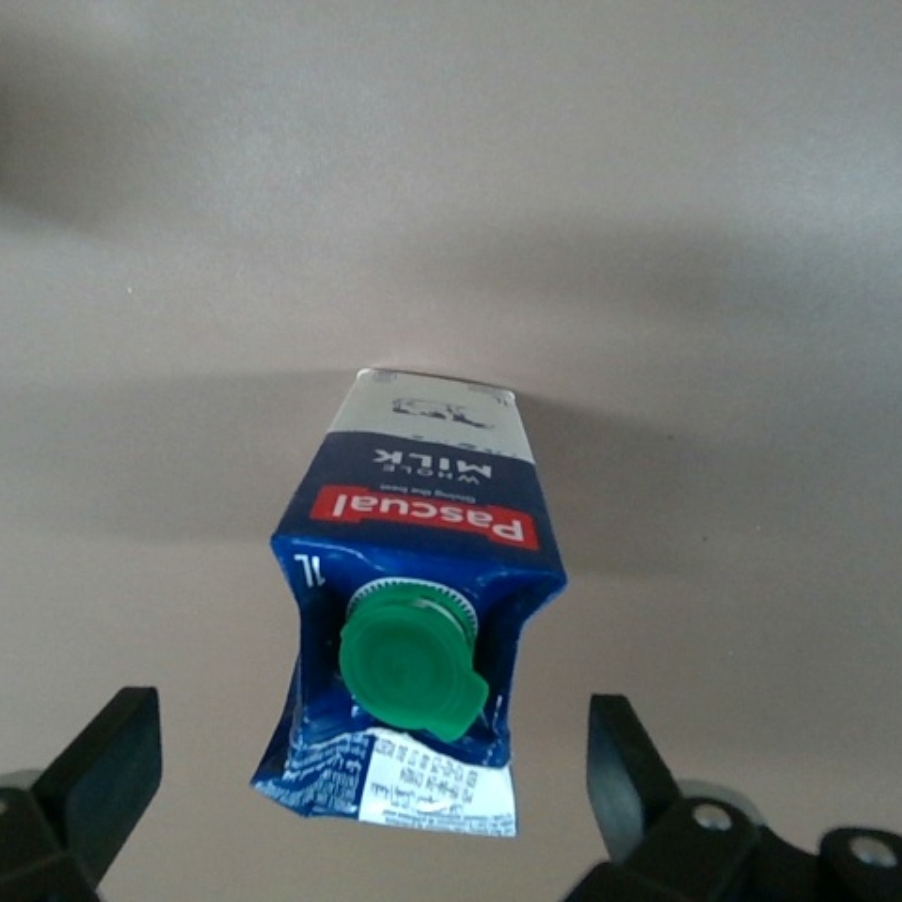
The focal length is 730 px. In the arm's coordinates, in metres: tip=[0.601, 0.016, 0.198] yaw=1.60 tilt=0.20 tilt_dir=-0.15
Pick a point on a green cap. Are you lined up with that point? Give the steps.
Green cap: at (412, 658)
Where the gripper would land: (377, 722)
Gap right in the image ~ 0.009 m
Gap up in the image ~ 0.018 m
Image right, in the arm's axes = (cos(yaw), sin(yaw)) = (cos(1.60), sin(1.60)) = (-0.029, 1.000)
Image up, in the arm's axes = (-sin(yaw), cos(yaw)) = (-1.000, -0.029)
Move = gap right * image right + gap up * image up = 0.009 * (-0.029, 1.000) + 0.018 * (-1.000, -0.029) = (-0.018, 0.008) m
Goal = tip + move = (0.601, 0.016) + (-0.018, 0.008) = (0.583, 0.024) m
Length of the move = sqrt((-0.018)**2 + 0.008**2) = 0.01970 m
Lined up (within 0.02 m)? 0.01970 < 0.02, so yes
